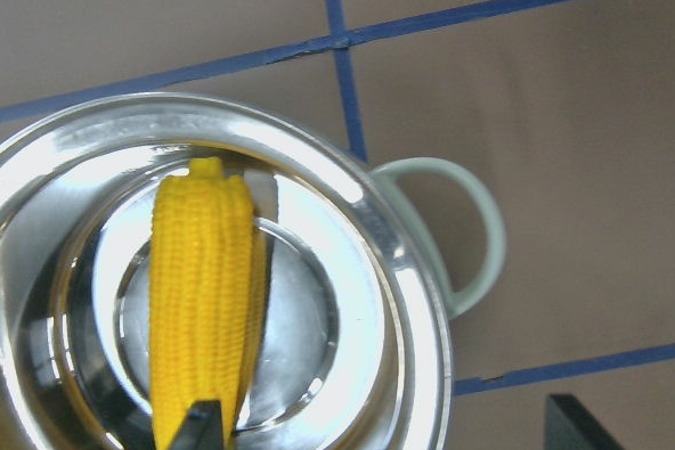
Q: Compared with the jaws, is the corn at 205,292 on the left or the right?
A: It's left for the corn at 205,292.
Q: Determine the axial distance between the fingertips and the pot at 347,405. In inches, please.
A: The pot at 347,405: 5.0 inches.
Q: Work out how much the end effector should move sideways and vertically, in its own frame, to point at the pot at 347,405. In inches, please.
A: Move the gripper 0.4 inches left and 2.3 inches down.
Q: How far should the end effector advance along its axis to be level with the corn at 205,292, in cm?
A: Something like 10.0 centimetres.
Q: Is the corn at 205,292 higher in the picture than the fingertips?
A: Yes.
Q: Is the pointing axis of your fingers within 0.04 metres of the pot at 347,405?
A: no
